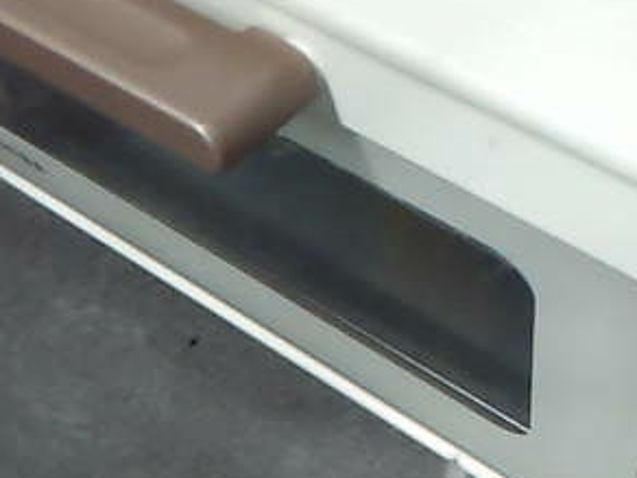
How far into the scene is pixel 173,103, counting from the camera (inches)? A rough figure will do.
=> 7
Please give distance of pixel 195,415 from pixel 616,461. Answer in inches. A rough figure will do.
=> 7
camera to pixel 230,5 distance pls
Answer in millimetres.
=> 189
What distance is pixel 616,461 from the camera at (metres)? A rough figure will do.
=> 0.22
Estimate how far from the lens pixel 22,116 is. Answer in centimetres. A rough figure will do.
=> 35
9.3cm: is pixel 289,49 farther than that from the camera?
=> Yes.
